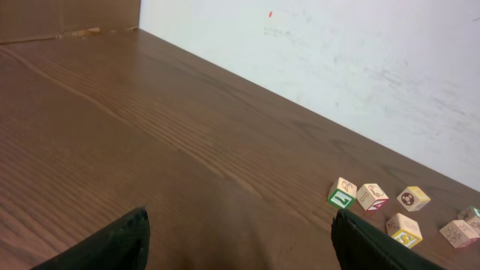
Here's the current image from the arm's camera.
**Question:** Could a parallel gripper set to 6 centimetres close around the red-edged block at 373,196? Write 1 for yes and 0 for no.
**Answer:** 1

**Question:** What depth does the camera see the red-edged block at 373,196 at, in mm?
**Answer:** 364 millimetres.

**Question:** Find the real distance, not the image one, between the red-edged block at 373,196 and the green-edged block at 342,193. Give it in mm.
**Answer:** 53 millimetres.

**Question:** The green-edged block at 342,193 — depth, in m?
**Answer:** 0.353 metres.

